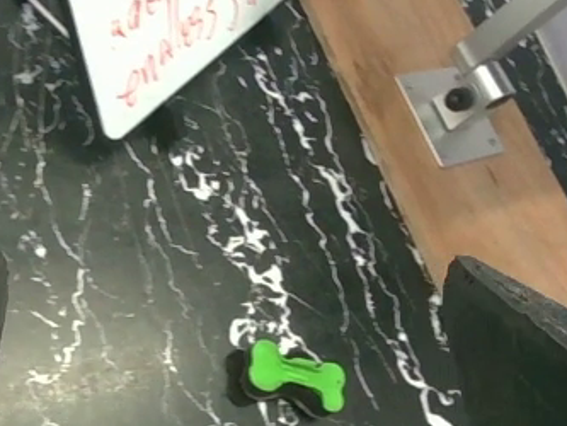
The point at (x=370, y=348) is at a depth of 579 millimeters.
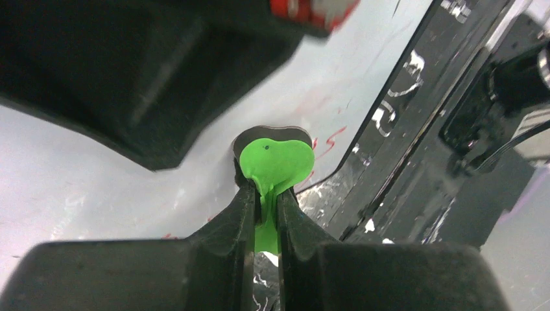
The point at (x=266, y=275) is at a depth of 229 millimeters.
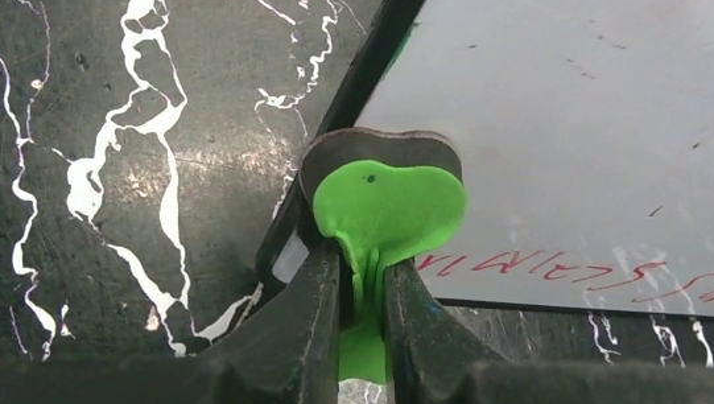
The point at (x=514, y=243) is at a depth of 186 millimeters.
